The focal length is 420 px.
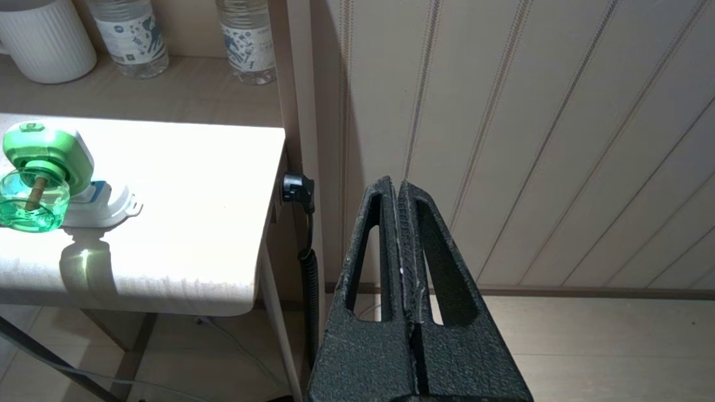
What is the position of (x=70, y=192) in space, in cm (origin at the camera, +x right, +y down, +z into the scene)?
(-24.3, -0.7, 35.4)

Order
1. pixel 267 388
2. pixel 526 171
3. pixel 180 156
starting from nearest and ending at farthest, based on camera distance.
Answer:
1. pixel 180 156
2. pixel 526 171
3. pixel 267 388

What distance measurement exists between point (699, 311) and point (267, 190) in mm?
1290

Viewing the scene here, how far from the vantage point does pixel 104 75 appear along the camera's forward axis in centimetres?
56.2

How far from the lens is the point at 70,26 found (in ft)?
1.722

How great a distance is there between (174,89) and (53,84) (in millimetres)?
155

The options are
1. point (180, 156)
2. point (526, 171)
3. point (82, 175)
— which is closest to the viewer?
point (82, 175)

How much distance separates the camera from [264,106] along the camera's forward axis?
0.527 m

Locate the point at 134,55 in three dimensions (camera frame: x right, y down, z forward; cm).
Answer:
(-28.3, -18.5, 53.6)

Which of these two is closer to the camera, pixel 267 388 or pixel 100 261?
pixel 100 261

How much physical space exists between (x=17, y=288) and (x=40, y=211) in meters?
0.090

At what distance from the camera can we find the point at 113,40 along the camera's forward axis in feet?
1.720

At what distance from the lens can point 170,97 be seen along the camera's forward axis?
1.786ft

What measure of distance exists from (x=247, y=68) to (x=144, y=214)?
23.1cm

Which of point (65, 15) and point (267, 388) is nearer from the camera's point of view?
point (65, 15)

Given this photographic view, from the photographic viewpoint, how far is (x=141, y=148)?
47.0cm

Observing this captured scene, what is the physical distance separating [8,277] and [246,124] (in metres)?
0.275

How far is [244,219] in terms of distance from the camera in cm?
40.9

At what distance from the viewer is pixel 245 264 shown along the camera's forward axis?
37.5 centimetres

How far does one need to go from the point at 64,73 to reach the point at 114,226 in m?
0.279

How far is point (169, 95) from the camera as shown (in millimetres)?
547

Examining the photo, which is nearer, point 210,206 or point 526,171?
point 210,206

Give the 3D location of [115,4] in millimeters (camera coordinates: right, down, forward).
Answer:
(-283, -230, 494)
